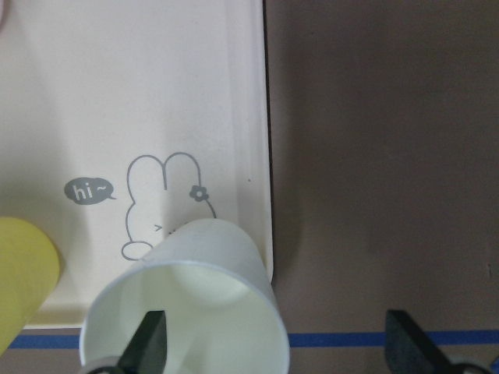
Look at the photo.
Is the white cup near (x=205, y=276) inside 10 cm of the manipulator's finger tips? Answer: Yes
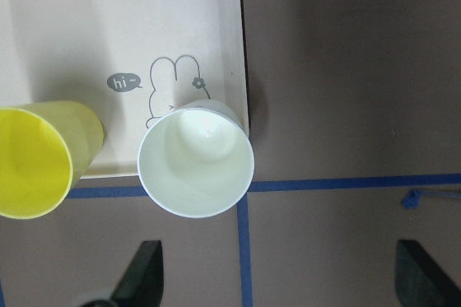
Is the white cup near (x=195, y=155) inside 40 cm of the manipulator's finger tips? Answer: Yes
